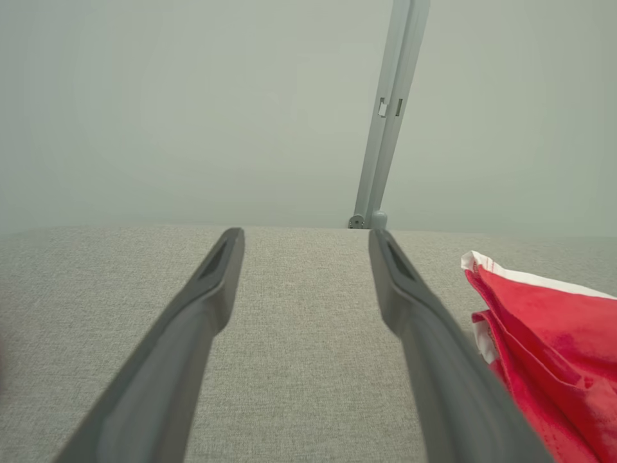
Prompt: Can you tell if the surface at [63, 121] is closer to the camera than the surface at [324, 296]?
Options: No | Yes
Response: No

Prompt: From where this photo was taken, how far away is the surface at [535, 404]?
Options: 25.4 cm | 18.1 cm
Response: 18.1 cm

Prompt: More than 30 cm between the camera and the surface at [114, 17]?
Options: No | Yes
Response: Yes

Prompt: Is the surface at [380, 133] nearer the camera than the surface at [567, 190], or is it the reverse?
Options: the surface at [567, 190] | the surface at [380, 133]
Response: the surface at [380, 133]

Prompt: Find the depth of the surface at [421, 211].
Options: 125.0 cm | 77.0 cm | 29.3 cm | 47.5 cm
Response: 77.0 cm

